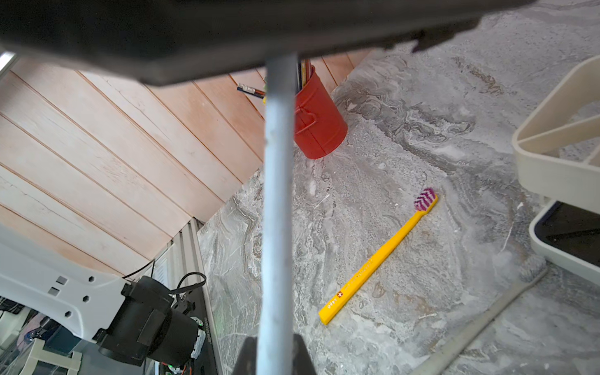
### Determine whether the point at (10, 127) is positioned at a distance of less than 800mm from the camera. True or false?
True

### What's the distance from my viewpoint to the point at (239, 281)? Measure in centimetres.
I'd say 42.7cm.

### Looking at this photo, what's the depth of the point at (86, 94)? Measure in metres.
About 0.472m from the camera.

